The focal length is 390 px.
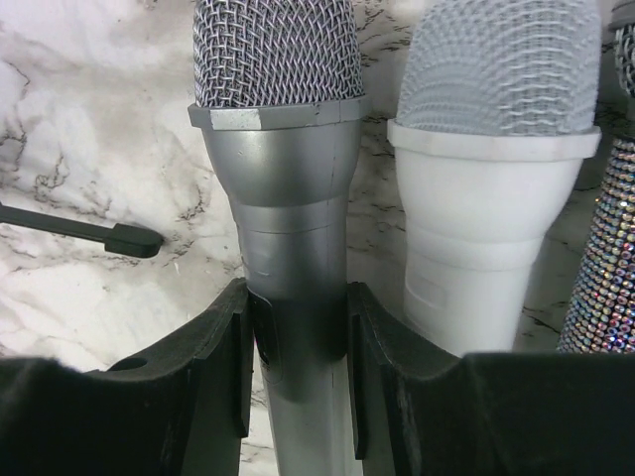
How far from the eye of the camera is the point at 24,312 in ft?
0.780

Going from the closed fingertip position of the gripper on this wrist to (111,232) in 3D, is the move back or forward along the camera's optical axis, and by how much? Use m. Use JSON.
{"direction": "forward", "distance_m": 0.022}

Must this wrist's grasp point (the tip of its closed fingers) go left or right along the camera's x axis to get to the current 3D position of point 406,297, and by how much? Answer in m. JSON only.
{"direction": "right", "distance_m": 0.033}

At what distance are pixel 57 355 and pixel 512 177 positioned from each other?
0.274 meters

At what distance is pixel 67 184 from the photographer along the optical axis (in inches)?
7.51

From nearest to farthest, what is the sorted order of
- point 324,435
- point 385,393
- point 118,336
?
1. point 385,393
2. point 324,435
3. point 118,336

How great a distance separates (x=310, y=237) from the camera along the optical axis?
0.108 m

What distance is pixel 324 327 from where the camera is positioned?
123 mm

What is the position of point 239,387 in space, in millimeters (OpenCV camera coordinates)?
(-21, 39, 103)

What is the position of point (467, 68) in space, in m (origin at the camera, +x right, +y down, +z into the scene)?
(0.032, -0.037, 0.083)

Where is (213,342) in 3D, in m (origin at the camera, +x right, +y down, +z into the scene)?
(-0.024, 0.023, 0.086)

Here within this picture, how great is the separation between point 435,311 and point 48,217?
166 millimetres

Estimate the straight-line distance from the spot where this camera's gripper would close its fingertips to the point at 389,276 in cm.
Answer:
3.3

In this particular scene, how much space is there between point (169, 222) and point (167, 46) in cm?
7.3

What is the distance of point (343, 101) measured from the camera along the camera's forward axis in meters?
0.095

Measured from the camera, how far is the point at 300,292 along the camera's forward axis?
0.116 meters

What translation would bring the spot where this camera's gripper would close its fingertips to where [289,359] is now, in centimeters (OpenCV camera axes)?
(-0.4, 1.9, -2.3)

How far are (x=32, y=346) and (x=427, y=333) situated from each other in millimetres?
256

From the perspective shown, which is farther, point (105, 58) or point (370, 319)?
point (105, 58)

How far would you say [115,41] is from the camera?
15.6cm

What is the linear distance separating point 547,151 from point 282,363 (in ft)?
0.315

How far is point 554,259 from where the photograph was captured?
0.422 ft

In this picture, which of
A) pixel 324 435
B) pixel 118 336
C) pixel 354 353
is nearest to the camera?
pixel 354 353

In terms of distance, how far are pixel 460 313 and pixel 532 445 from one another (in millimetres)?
82

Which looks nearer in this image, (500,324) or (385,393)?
(385,393)

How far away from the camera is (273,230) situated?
0.107 metres

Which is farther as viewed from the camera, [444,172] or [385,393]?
[444,172]
